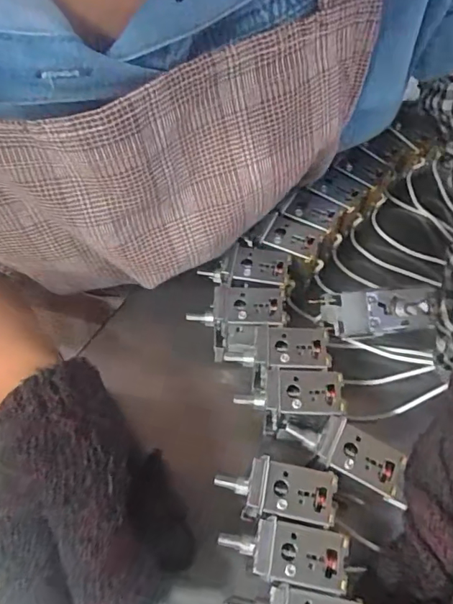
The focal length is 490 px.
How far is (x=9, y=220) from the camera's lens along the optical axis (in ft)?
0.74

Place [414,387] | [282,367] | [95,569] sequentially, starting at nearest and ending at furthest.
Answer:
1. [95,569]
2. [282,367]
3. [414,387]

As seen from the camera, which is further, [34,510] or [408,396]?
[408,396]

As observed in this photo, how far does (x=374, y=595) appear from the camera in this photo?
226mm

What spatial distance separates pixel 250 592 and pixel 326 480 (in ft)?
0.27

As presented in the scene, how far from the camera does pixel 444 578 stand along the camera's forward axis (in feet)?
0.70

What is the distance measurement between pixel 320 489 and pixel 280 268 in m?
0.12

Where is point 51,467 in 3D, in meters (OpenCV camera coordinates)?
(-0.071, 0.066, 0.200)

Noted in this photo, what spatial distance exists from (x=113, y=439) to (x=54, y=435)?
2.5 centimetres

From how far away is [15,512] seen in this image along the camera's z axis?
0.649 feet

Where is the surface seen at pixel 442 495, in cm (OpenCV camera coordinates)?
(9.4, 8.4, 22.1)

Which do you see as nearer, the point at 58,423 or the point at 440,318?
the point at 58,423

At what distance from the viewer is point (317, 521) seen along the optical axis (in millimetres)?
217

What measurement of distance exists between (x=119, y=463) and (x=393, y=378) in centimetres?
17.2

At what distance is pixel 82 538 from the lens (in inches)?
7.58

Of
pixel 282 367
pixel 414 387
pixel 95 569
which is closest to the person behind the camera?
pixel 95 569

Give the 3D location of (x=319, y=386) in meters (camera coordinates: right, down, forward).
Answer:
(0.046, 0.041, 0.246)

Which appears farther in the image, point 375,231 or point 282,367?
point 375,231

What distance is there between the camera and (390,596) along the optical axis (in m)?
0.22

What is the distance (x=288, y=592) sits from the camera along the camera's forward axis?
0.673 feet

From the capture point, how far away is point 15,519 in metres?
0.20

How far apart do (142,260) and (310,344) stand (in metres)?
0.10

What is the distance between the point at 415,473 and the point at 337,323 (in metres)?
0.08
